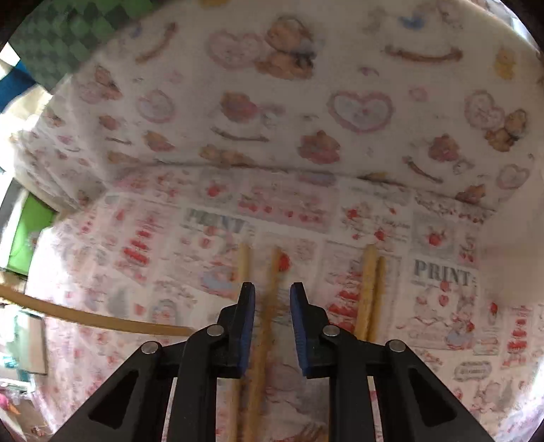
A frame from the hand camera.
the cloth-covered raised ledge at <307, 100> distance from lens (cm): 10.4
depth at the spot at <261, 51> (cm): 8.1
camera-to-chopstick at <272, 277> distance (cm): 13.6
